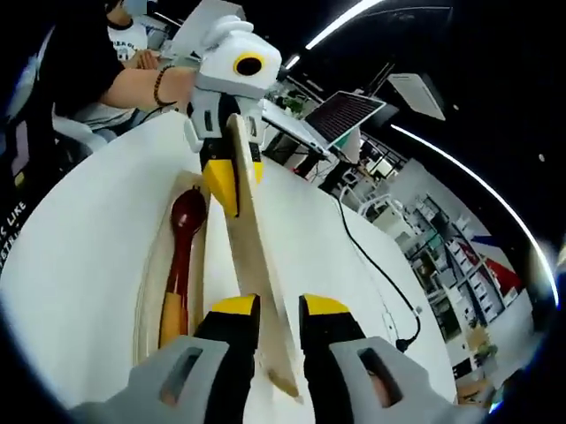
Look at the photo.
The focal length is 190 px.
Prompt: What distance is the surface at x=376, y=209 from the camera at? Round it.
Response: 3.18 meters

Prompt: Not the pixel distance, the real one: how far is the surface at x=337, y=173 from the surface at x=199, y=140? Round it.
Response: 2.17 meters

Prompt: The surface at x=147, y=185 vs the surface at x=295, y=61: is the first one farther from the camera? (yes/no)
Response: No

Prompt: depth of the surface at x=337, y=173 relative to the surface at x=243, y=144, how much more
Round it.
Response: 2.00 meters

Prompt: What distance separates the surface at x=199, y=140 from the camera? Round it.
Response: 0.14 meters

Prompt: For this image, determine the depth of the surface at x=216, y=177. Round it.
Response: 0.13 meters

